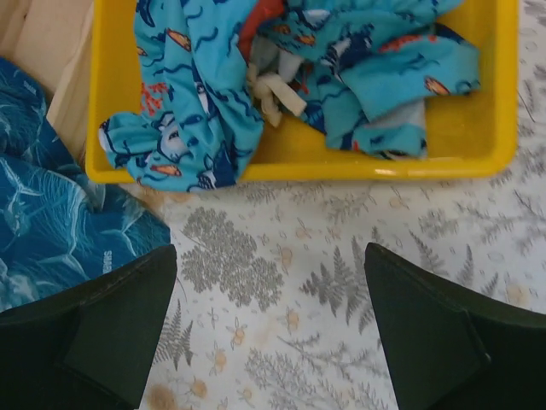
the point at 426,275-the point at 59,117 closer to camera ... the point at 426,275
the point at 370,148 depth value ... 268 mm
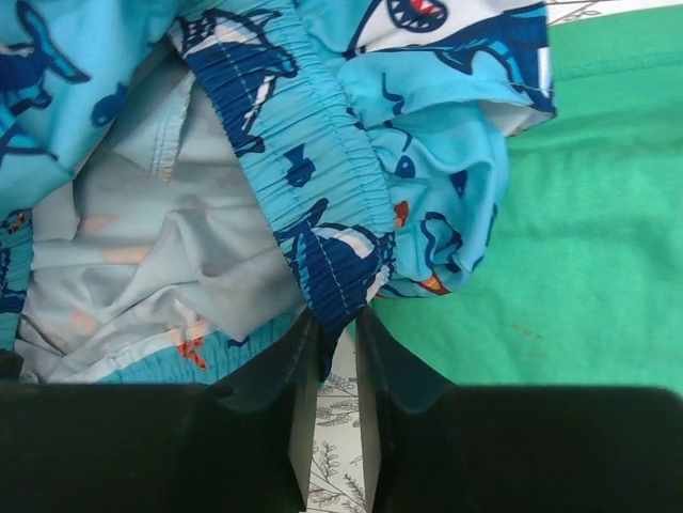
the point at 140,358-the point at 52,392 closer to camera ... the point at 52,392
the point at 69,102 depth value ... 121 mm
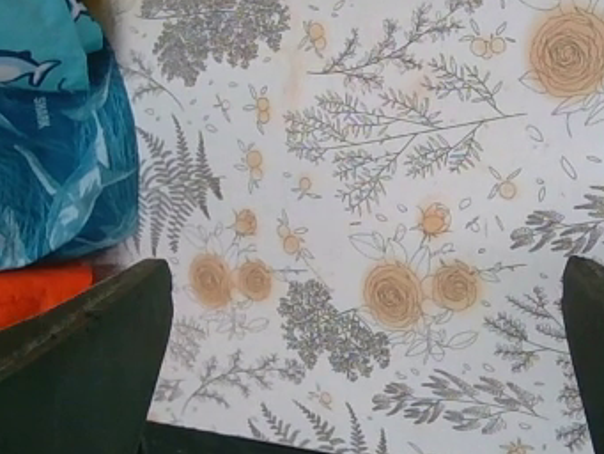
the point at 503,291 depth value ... 373 mm
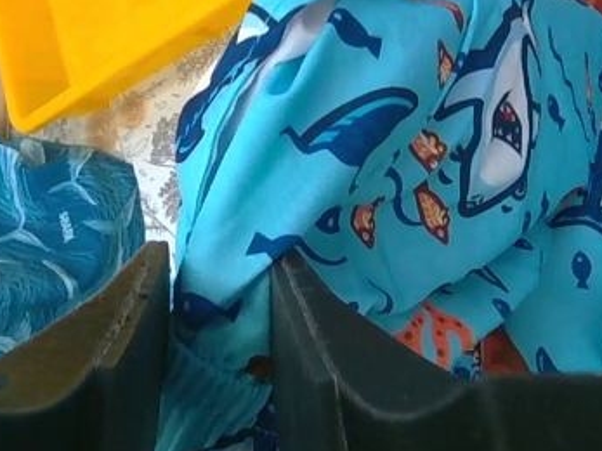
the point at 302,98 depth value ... 136 mm
